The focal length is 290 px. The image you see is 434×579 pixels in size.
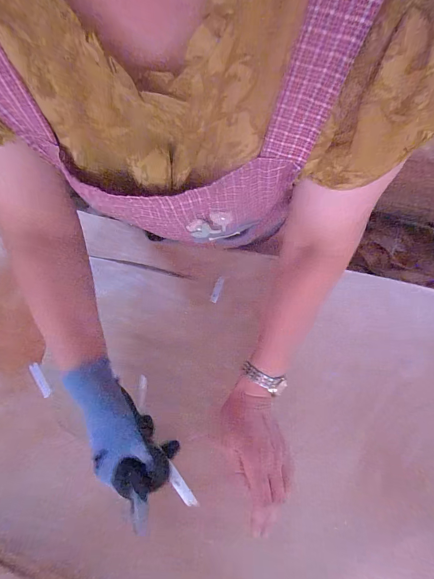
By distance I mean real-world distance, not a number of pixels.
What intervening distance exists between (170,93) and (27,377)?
47.7cm

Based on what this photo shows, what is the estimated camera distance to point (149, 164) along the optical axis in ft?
0.774

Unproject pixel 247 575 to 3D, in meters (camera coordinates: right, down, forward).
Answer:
(0.041, 0.382, 0.394)

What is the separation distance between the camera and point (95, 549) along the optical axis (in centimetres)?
39.8

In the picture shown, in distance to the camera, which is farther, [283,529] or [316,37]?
[283,529]

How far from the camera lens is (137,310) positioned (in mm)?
514

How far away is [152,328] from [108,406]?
172mm

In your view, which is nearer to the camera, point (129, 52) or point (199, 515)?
point (129, 52)

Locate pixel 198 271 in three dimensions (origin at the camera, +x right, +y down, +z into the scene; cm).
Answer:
(-3.5, -3.3, 54.7)

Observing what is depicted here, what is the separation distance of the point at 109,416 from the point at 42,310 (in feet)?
0.488

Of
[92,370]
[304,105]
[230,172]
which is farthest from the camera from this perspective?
[92,370]

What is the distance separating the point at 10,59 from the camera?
0.186 m

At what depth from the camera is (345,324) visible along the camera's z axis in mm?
537

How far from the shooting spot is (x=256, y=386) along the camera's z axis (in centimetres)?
38.2

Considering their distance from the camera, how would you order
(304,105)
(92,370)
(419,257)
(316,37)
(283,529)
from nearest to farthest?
(316,37), (304,105), (92,370), (283,529), (419,257)

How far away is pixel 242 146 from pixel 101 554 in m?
0.527

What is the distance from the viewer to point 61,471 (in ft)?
1.414

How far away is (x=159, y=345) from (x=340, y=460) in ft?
1.091

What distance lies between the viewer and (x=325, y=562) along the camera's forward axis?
38.4 cm

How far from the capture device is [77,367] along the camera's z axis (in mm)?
360

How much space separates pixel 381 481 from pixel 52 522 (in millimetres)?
464

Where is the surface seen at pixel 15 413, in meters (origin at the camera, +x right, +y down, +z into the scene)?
(-0.311, 0.190, 0.454)
